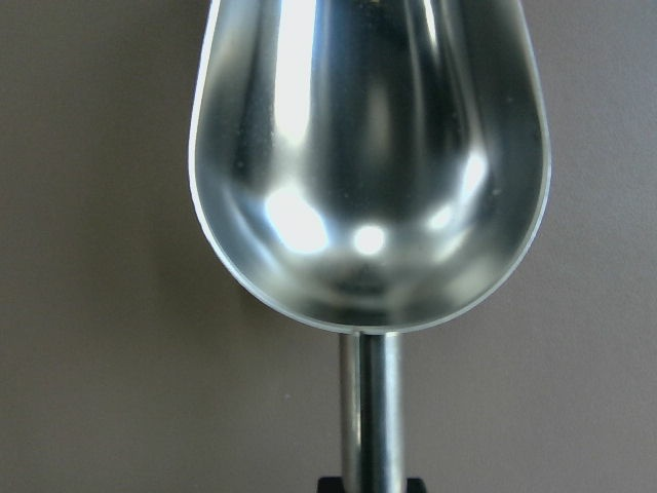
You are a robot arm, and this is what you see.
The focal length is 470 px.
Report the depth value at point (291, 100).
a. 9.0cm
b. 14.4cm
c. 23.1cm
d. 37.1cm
b
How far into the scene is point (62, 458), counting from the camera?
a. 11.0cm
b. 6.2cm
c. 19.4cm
c
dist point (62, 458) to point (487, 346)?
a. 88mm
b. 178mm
b
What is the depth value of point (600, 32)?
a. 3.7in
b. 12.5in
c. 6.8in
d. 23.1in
c
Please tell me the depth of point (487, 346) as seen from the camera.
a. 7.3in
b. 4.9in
a
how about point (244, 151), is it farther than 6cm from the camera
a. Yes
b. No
a
